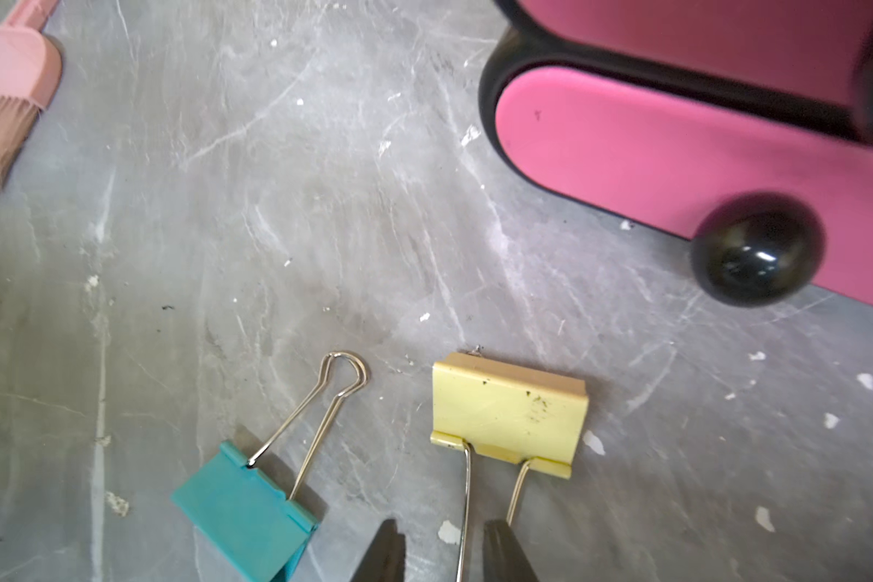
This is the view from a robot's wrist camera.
<question>If a wiper moved leftward across the whole photo, which would it pass later, the blue clip at <235, 503> or the pale yellow folding binder clip at <508, 413>?</question>
<answer>the blue clip</answer>
<question>If you push the blue clip at <235, 503> sideways from its right side, as seen from the camera, does it move toward the gripper or away from the gripper?</question>
<answer>away from the gripper</answer>
<question>In top-left-origin pixel coordinates, would checking whether the y of the pale yellow folding binder clip at <508, 413> exceeds the y of the blue clip at <235, 503> return true?</question>
<answer>no</answer>
<question>Turn the image a quarter turn counterclockwise. Which of the pale yellow folding binder clip at <508, 413> or the blue clip at <235, 503> would then be further left?</question>
<answer>the pale yellow folding binder clip</answer>
